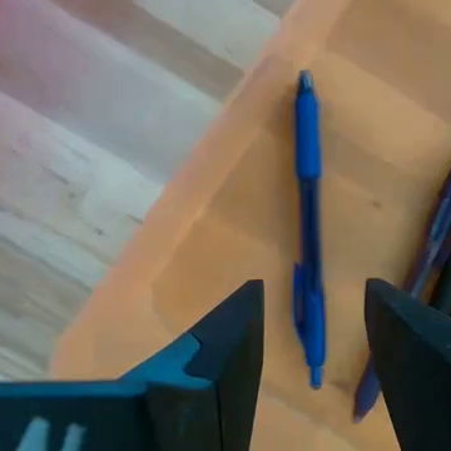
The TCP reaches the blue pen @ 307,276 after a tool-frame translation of 0.1 cm right, 3.2 cm down and 7.2 cm forward.
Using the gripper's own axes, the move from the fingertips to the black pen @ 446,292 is 6.6 cm right, 3.9 cm down and 7.0 cm forward.
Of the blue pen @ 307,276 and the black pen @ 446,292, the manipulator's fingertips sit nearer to the blue pen.
